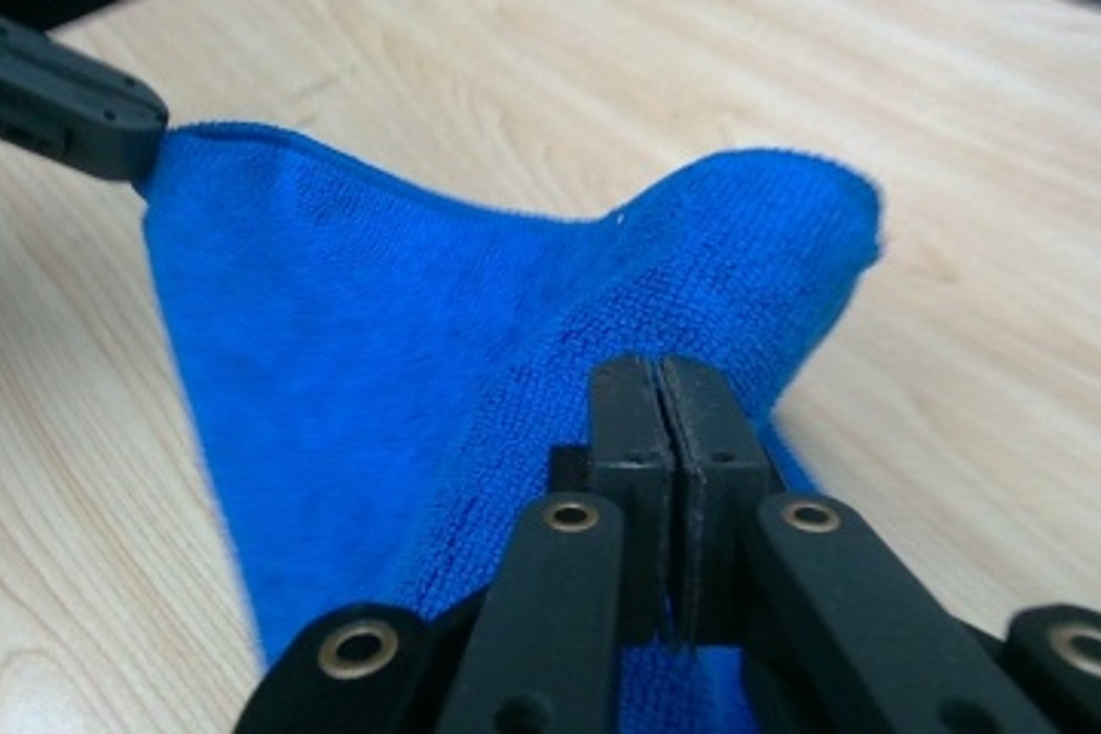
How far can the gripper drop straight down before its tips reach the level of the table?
Approx. 8.3 centimetres
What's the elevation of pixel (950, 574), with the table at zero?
Approx. 0.0 centimetres
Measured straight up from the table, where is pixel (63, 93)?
Approx. 8.5 centimetres
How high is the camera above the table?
Approx. 18.1 centimetres
